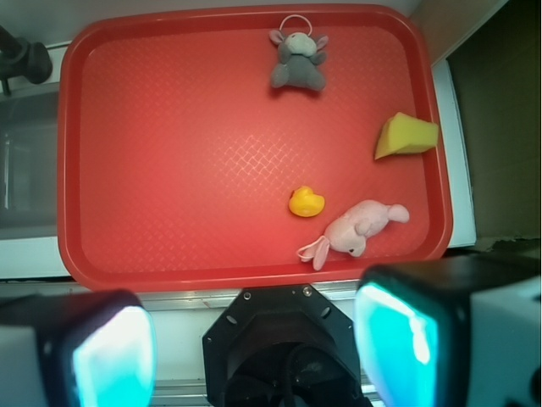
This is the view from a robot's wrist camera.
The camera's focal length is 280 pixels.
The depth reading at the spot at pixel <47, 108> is 31.7 centimeters.
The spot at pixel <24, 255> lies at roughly 30.3 centimeters from the camera.
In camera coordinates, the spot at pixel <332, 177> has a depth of 30.3 centimeters.
